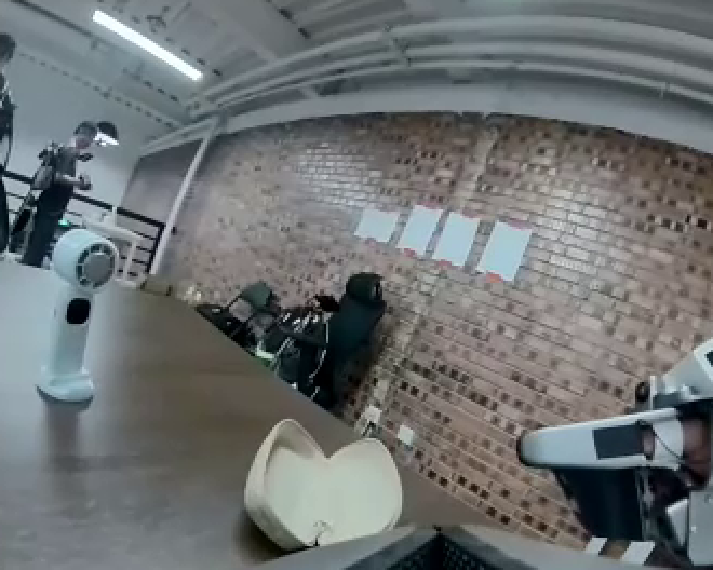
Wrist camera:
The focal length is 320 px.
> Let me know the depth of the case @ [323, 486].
30.6 cm
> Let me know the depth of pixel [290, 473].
30.0 cm
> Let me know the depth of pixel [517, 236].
157.0 cm
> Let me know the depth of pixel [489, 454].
131.7 cm
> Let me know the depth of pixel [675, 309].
100.4 cm
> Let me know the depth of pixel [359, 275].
191.1 cm
